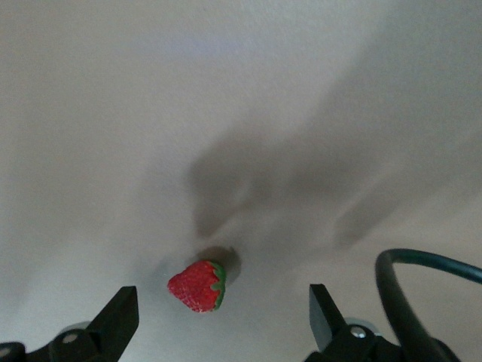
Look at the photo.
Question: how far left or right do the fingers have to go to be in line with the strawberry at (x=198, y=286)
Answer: 0.017 m to the left

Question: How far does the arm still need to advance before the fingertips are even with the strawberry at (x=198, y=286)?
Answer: around 0.016 m

